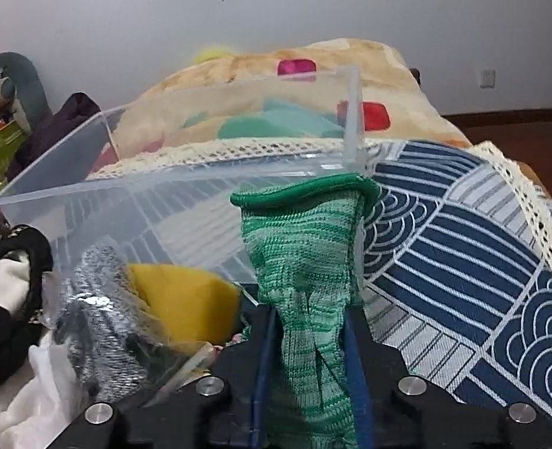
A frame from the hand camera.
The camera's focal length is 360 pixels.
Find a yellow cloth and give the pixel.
(x=181, y=305)
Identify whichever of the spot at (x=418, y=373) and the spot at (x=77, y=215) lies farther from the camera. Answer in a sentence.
It would be the spot at (x=77, y=215).
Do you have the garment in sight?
yes
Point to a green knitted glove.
(x=310, y=264)
